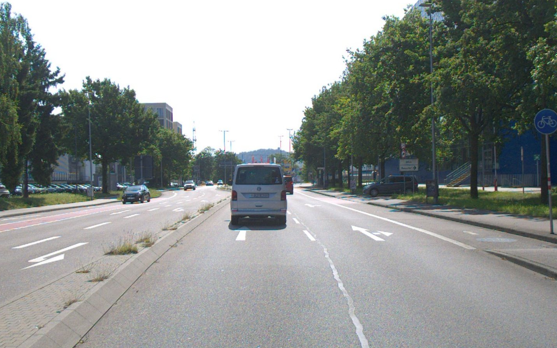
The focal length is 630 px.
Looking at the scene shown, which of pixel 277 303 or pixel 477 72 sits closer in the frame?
pixel 277 303

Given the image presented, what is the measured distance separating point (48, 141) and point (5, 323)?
163 ft

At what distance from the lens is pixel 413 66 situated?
120 feet

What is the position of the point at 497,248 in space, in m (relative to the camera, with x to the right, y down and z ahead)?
(4.49, 1.47, 12.88)

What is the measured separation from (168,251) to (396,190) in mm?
40562

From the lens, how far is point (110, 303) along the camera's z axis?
7210mm

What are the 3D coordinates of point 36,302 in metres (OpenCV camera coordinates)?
(-2.62, 1.33, 6.77)

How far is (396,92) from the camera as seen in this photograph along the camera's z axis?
4150 cm

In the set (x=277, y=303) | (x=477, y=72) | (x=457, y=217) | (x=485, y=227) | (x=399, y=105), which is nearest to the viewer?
(x=277, y=303)

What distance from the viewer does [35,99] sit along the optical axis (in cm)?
4334

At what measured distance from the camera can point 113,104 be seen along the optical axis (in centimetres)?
7596

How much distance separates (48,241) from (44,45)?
1604 inches

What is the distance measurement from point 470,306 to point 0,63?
35177 mm

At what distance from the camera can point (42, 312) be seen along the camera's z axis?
6.27m

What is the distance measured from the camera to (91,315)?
6440mm

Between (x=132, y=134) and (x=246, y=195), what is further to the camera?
(x=132, y=134)

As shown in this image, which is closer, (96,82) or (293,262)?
(293,262)

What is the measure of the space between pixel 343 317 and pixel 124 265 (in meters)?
3.81

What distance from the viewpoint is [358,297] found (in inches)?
316

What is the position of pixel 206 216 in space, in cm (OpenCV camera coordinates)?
(-279, 156, 2441)

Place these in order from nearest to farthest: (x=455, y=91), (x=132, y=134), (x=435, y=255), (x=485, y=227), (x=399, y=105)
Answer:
(x=435, y=255) → (x=485, y=227) → (x=455, y=91) → (x=399, y=105) → (x=132, y=134)

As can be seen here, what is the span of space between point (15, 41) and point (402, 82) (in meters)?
25.7

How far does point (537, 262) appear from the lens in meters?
10.6
